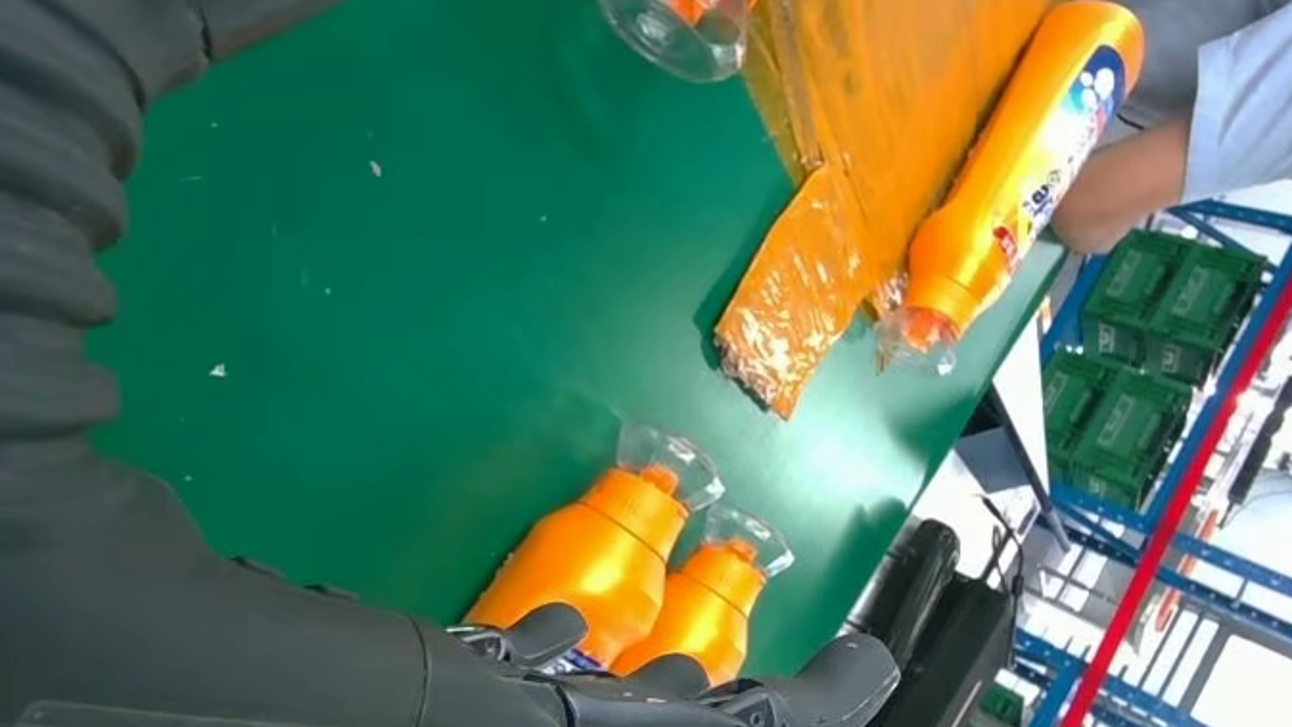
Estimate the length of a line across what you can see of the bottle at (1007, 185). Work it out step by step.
Physical span ≈ 6.8 cm
Edges: (967, 161), (1051, 212)
Span in the image = sqrt((1051 - 967)^2 + (212 - 161)^2) = 98 px
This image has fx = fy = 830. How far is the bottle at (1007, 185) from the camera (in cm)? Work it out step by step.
Distance from the camera = focal length * physical span / span in the image = 830 * 6.8 / 98 = 57.6 cm
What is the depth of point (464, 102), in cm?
30.3
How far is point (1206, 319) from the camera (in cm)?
245.6
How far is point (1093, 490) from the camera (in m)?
2.425
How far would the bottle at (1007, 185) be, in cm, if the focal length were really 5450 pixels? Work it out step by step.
Distance from the camera = focal length * physical span / span in the image = 5450 * 6.8 / 98 = 378.2 cm
